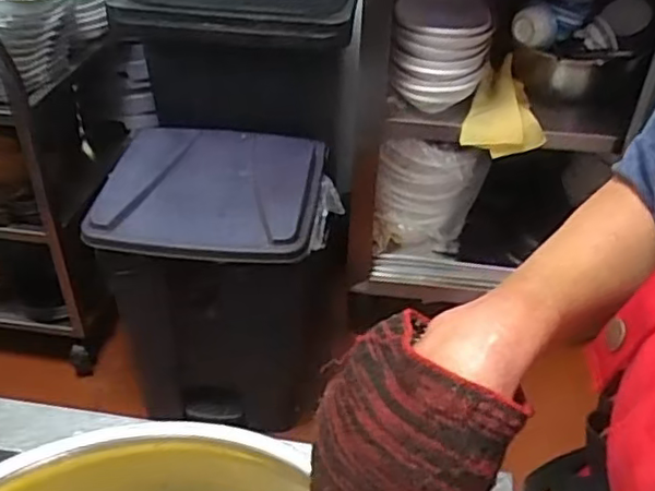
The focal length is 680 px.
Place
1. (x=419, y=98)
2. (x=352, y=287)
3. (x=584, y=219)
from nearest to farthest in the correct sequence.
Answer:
1. (x=584, y=219)
2. (x=419, y=98)
3. (x=352, y=287)

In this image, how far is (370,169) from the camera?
1.554m

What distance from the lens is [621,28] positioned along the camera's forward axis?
141.1 centimetres

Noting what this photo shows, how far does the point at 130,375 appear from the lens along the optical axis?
5.369 feet

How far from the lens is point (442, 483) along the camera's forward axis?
0.284m

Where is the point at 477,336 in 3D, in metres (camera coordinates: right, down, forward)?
(0.067, 0.041, 0.304)

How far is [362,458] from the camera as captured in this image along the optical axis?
29.4cm

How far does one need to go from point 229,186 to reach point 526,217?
2.653ft

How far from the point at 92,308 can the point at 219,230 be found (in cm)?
52.3

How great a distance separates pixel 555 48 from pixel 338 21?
54.5cm

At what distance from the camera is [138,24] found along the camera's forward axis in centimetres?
123.2

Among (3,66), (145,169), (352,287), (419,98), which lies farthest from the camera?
(352,287)

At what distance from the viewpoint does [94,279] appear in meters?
1.485

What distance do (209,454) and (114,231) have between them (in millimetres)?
760

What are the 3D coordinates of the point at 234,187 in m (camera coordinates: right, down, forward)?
(-0.170, -0.106, 1.249)

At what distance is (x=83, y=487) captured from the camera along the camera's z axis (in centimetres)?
45.4

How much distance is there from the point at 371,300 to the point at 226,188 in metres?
0.553

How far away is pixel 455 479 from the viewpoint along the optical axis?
28.3cm

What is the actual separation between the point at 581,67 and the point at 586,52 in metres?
0.094

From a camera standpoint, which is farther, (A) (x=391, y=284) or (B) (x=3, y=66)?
(A) (x=391, y=284)

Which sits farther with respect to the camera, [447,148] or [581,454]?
[447,148]

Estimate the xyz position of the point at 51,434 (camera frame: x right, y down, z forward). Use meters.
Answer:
(-0.228, 0.157, 0.572)

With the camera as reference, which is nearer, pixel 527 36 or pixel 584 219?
pixel 584 219
